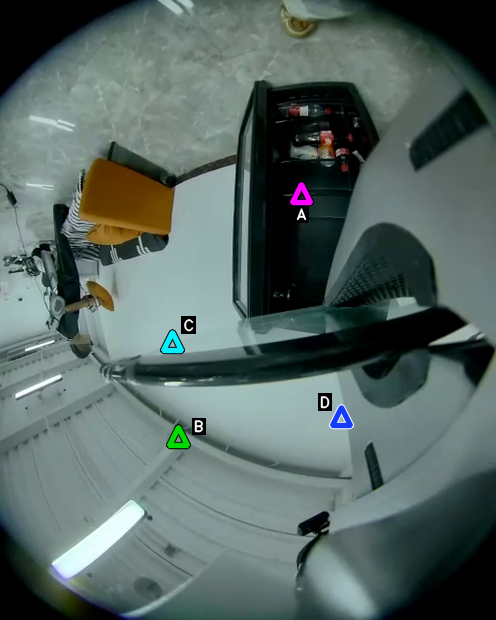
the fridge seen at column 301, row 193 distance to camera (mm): 555
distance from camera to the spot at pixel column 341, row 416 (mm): 800
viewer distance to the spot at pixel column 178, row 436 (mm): 1272
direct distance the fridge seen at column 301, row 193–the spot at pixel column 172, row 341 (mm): 1402
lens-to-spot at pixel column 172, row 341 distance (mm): 1201
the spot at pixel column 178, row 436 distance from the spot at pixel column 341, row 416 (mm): 1705
